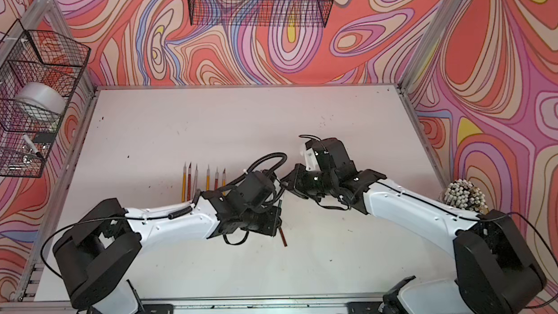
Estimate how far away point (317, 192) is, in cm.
75.2
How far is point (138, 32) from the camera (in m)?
1.094
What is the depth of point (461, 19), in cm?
96.9
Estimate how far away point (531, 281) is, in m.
0.442
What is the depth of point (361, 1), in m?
1.018
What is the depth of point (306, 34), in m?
1.107
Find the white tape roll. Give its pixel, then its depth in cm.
(39, 98), 75.7 cm
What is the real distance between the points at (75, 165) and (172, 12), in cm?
57.0
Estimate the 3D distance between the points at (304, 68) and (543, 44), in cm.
65.2
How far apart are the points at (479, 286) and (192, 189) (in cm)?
69.0
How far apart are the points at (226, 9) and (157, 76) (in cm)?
37.5
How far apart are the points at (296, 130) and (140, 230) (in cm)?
72.8
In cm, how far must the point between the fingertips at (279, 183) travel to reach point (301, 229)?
14.8
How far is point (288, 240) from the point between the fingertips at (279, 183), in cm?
15.9
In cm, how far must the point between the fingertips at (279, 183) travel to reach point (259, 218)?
16.7
